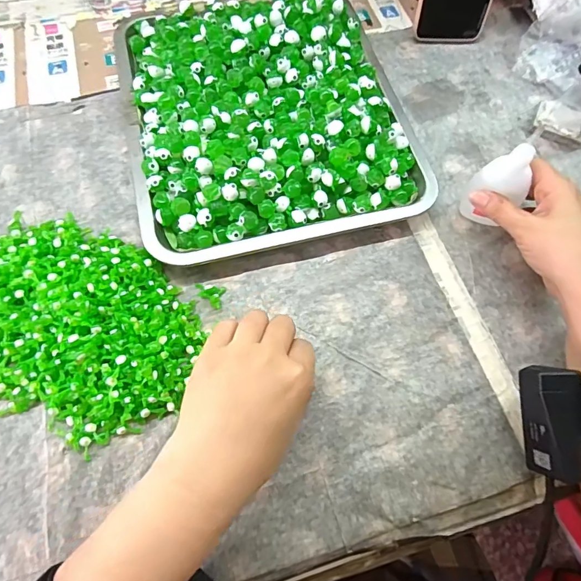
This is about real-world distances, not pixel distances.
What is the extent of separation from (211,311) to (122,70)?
10.58 inches

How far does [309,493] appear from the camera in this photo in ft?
0.94

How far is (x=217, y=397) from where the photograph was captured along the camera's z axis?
229mm

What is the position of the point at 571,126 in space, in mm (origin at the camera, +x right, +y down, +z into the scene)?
(279, -163, 404)

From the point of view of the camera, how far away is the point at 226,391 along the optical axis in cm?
23.0

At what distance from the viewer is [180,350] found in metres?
0.31

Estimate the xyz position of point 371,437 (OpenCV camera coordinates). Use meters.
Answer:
(0.059, 0.107, 0.301)

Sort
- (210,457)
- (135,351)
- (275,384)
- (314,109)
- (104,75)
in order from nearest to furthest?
(210,457)
(275,384)
(135,351)
(314,109)
(104,75)

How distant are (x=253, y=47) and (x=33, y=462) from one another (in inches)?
15.61

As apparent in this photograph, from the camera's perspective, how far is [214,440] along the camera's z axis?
0.709ft

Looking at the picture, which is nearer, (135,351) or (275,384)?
(275,384)

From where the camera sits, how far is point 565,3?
0.41 metres

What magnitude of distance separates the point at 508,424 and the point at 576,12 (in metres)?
0.41

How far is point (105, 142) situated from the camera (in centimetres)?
39.0

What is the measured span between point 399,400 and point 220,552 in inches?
6.28

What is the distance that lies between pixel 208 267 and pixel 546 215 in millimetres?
270

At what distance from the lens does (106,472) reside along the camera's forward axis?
0.940 ft

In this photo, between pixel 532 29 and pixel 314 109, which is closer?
pixel 314 109

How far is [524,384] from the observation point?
277 mm

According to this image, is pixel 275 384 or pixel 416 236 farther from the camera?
pixel 416 236

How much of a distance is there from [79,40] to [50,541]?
0.48 m

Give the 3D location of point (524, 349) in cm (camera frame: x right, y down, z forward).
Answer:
(18.5, 4.6, 32.9)

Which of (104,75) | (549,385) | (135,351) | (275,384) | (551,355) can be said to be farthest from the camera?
(104,75)
